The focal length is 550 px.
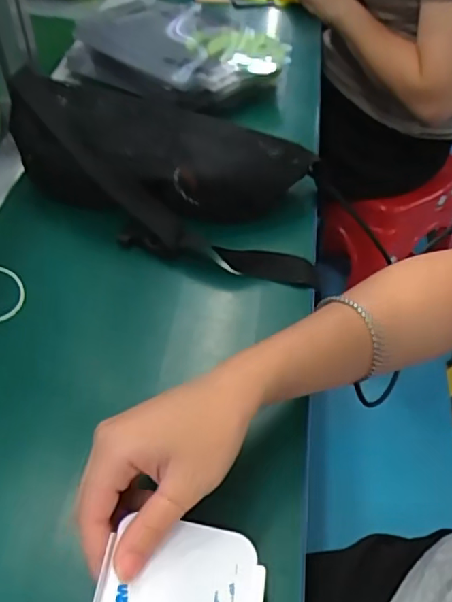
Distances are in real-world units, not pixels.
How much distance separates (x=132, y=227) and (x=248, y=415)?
23.9cm

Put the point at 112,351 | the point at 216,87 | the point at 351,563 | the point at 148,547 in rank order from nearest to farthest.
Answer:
the point at 148,547 → the point at 112,351 → the point at 351,563 → the point at 216,87

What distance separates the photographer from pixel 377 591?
446mm

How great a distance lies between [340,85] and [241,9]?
0.185 metres

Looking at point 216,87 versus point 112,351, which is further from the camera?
point 216,87

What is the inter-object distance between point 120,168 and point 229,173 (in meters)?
0.097

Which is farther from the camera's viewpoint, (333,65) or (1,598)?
(333,65)

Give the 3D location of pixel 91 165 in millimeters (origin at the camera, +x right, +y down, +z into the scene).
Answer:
(-112, -112, 470)

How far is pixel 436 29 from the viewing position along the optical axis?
722 mm

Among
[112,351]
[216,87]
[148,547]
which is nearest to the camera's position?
[148,547]

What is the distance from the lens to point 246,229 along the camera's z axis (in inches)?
20.40

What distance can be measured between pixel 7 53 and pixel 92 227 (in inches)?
7.05

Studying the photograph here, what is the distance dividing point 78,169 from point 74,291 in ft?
0.357

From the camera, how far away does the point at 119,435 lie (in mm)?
272

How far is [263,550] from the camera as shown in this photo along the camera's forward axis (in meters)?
0.320

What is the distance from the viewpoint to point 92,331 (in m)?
0.418

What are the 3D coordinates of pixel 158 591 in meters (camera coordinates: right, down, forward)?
(-0.034, 0.146, 0.266)

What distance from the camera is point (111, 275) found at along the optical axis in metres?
0.461

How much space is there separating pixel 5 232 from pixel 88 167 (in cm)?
9.6

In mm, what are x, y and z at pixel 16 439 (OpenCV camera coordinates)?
(-138, 92, 360)

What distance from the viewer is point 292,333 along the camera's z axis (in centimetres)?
33.1

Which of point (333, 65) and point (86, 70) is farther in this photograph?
point (333, 65)

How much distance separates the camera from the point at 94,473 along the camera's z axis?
27.0cm
